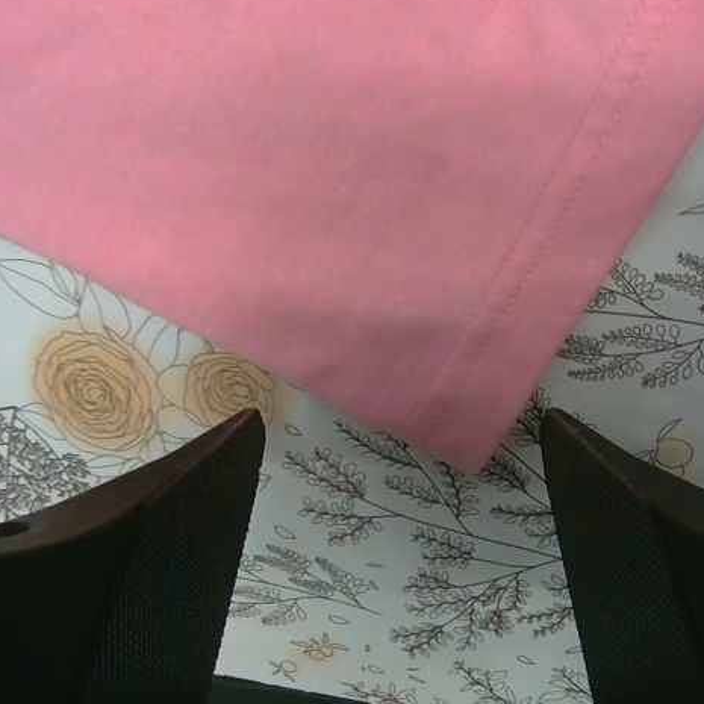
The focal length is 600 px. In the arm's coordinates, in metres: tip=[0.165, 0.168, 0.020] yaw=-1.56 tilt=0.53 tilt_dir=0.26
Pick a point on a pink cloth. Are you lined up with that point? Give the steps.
Pink cloth: at (377, 182)
Spot straight below the gripper: (407, 404)
Error right in the image ≈ -0.006 m
Error up in the image ≈ 0.058 m
Image right, in the arm's axes = (cos(yaw), sin(yaw)) = (cos(-1.56), sin(-1.56)) = (0.011, -1.000)
Image up, in the arm's axes = (-sin(yaw), cos(yaw)) = (1.000, 0.011)
Move = error right * image right + error up * image up = -0.006 * (0.011, -1.000) + 0.058 * (1.000, 0.011) = (0.058, 0.007) m
New position = tip + move = (0.165, 0.168) + (0.058, 0.007) = (0.223, 0.175) m
Length of the move = sqrt(0.058^2 + 0.007^2) = 0.058 m
Lined up (within 0.02 m)? 0.058 >= 0.02, so no
